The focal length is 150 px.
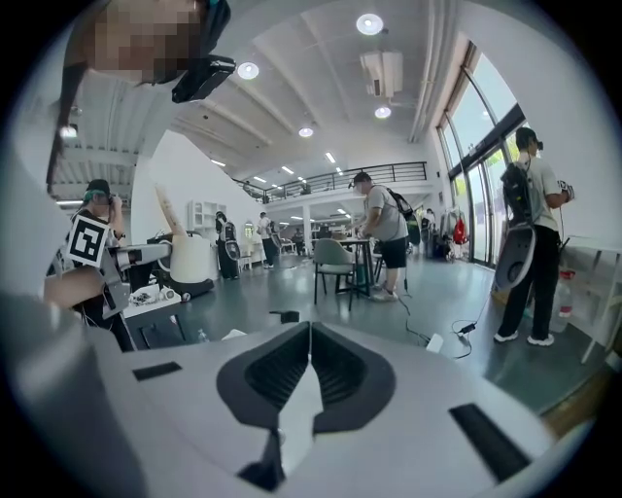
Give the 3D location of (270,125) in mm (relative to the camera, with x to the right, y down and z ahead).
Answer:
(-2045, -5859, 5514)

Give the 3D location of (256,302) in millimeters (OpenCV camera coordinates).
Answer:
(-782, 712, 1833)

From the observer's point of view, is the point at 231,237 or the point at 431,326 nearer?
the point at 431,326

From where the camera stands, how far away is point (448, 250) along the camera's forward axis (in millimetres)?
3241

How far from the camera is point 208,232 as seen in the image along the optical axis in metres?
3.089

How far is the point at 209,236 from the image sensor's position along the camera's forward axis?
310.6 cm

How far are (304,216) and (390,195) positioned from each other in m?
5.244

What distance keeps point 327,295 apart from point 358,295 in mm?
433

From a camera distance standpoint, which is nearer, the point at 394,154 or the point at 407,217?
the point at 407,217

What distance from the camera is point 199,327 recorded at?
117.2 cm

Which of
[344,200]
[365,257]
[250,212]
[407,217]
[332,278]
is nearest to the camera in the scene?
[407,217]

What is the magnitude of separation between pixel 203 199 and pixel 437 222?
7.347 meters

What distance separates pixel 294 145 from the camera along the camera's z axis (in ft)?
21.530

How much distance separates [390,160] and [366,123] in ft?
6.586

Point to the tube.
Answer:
(168, 210)

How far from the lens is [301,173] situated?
8.536 meters

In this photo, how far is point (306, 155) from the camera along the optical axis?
21.978 ft

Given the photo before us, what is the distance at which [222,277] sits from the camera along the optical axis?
3.114 meters
